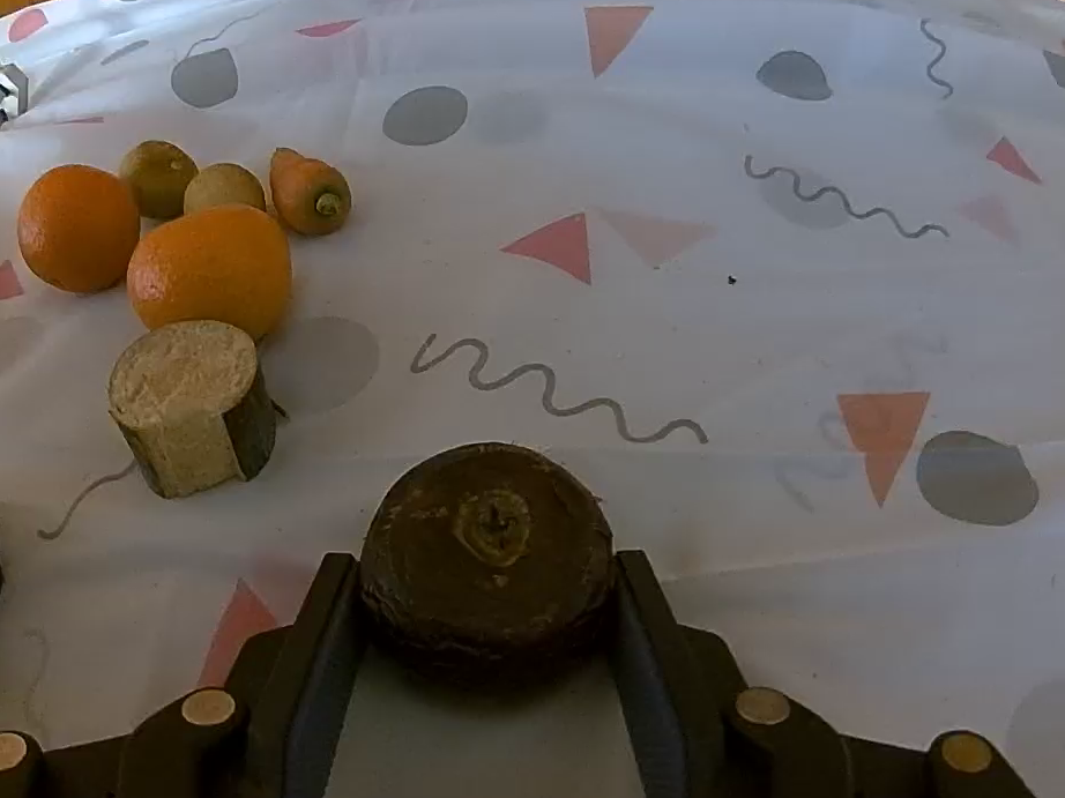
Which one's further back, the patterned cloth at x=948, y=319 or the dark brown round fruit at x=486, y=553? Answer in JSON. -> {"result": "patterned cloth"}
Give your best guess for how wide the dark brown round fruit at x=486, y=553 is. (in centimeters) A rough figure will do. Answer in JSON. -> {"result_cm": 4}
